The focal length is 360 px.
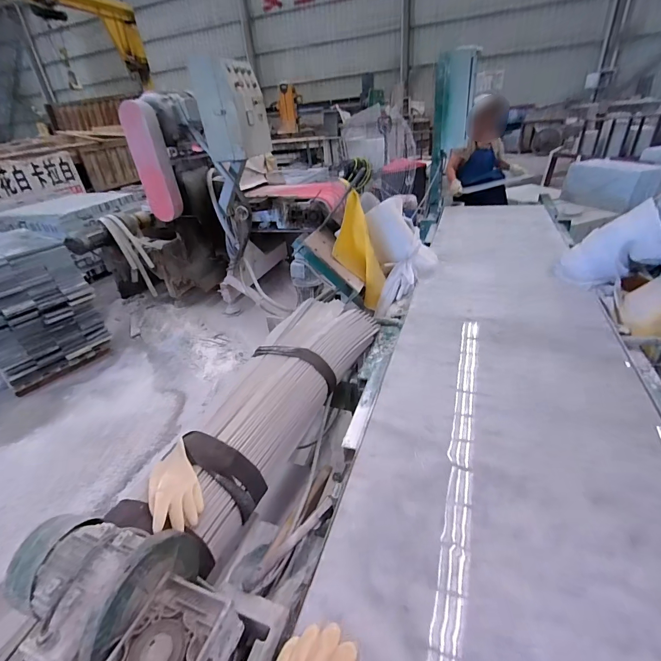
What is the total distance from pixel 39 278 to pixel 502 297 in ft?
8.023

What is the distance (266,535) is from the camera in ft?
3.085

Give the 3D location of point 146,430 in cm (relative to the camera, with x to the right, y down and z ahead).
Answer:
(-101.2, 55.3, 197.5)

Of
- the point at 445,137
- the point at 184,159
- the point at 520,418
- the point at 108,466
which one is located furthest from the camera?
the point at 184,159

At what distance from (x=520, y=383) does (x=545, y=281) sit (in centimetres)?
69.2

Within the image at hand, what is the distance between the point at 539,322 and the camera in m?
1.178

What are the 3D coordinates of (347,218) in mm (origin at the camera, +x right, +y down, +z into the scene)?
(69, -445, 1419)

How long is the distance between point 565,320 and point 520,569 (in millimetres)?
880

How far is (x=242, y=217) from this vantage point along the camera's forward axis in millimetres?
2699

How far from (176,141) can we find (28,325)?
144.8 cm

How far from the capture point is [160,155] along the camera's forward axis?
2291 millimetres

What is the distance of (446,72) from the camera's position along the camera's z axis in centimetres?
192.3

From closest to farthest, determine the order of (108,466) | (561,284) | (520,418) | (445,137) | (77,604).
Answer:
(77,604)
(520,418)
(561,284)
(108,466)
(445,137)

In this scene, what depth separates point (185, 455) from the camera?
0.879m

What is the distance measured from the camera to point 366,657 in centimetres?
49.7

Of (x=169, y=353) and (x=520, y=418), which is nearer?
(x=520, y=418)

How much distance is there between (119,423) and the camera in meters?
2.054

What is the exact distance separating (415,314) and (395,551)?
0.833 metres

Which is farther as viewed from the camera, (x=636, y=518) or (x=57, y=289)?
(x=57, y=289)

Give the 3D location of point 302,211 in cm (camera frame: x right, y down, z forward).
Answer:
(-21.9, -91.7, 275.7)

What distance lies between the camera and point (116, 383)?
236.3 centimetres

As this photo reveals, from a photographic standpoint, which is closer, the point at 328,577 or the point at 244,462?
the point at 328,577

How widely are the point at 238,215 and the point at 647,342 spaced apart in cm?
247.3
